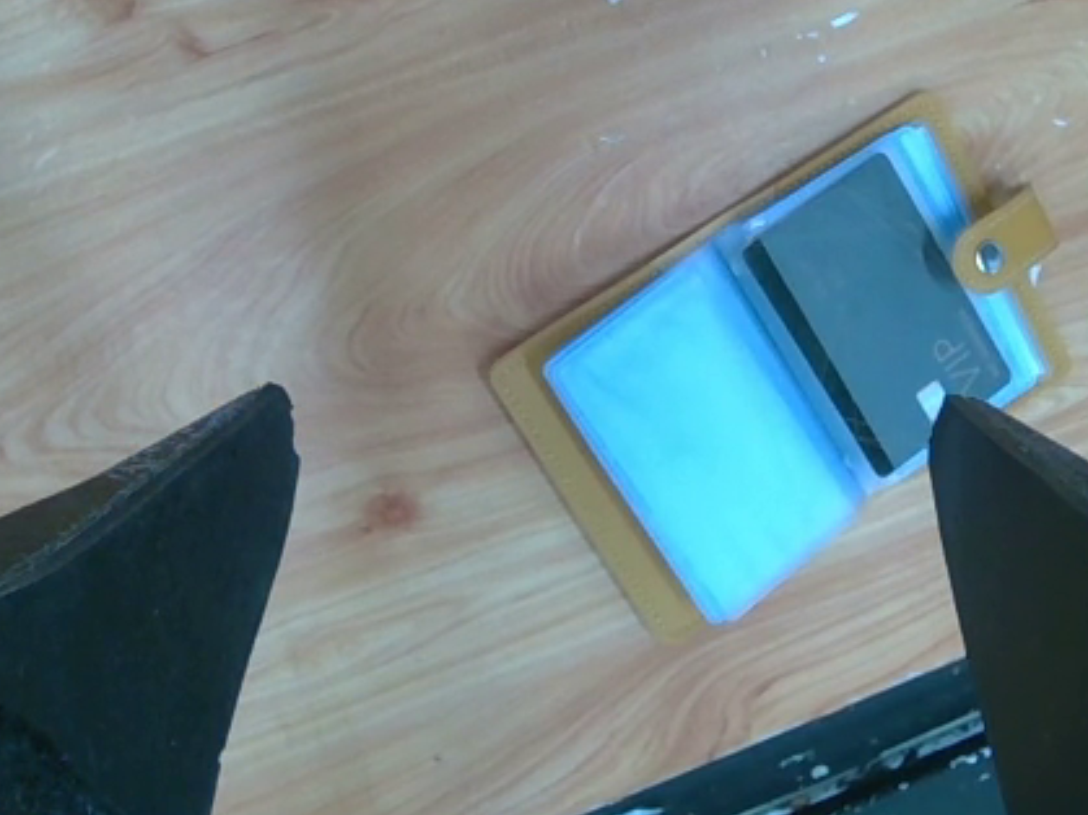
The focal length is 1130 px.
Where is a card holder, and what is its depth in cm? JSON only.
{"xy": [720, 401], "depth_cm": 32.6}
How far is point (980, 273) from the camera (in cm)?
32.8
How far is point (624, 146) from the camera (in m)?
0.33
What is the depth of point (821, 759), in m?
0.37
